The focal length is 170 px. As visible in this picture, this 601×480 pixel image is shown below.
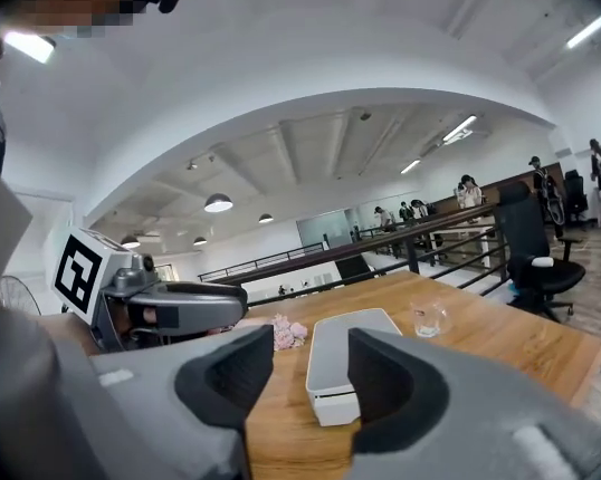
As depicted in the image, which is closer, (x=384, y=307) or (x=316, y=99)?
(x=384, y=307)

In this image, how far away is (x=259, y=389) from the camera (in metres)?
0.079

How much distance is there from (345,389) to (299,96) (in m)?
1.678

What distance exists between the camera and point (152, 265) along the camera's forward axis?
0.166 m

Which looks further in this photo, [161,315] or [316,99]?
[316,99]

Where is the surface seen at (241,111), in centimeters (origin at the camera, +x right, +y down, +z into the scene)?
(-49.0, -106.0, 116.1)

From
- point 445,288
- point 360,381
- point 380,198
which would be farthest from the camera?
point 380,198

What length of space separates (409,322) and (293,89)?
1.709 m

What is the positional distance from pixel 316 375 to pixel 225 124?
168.1 cm

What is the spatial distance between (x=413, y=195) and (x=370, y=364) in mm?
6228

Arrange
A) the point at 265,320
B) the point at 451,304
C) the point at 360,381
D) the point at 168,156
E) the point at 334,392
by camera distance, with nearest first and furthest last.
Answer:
the point at 360,381 < the point at 334,392 < the point at 451,304 < the point at 265,320 < the point at 168,156

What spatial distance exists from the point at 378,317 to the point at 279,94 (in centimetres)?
163.9

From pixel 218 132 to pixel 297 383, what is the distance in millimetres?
1745

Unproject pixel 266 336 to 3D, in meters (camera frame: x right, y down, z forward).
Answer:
(-0.022, 0.061, 0.097)

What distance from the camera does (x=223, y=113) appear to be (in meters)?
1.171

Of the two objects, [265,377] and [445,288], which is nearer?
[265,377]

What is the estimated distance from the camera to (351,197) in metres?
5.014

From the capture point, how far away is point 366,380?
7.6cm

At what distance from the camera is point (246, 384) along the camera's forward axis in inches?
2.66

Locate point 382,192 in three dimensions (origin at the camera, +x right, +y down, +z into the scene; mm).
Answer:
(2604, -1529, 4927)

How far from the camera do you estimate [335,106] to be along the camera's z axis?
127.5cm

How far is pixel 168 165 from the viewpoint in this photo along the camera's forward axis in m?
1.394

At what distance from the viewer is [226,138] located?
1375mm
